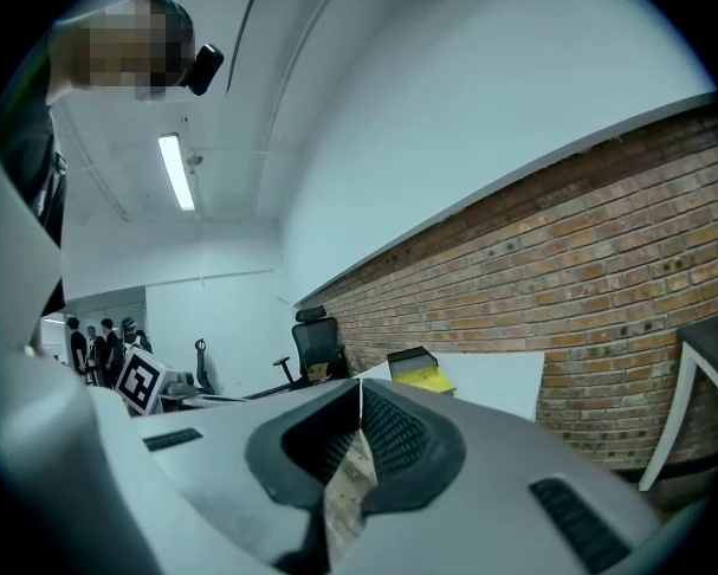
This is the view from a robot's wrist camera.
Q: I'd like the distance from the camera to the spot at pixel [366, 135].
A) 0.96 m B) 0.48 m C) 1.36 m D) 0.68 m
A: A
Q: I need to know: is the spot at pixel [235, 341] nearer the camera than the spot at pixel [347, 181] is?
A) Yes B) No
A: B
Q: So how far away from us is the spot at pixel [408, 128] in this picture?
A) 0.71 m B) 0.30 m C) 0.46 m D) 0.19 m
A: A
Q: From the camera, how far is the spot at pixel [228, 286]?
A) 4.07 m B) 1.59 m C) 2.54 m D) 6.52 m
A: C
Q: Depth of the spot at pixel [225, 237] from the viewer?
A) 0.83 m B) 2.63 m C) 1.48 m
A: B
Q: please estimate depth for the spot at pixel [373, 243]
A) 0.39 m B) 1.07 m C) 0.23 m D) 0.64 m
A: B
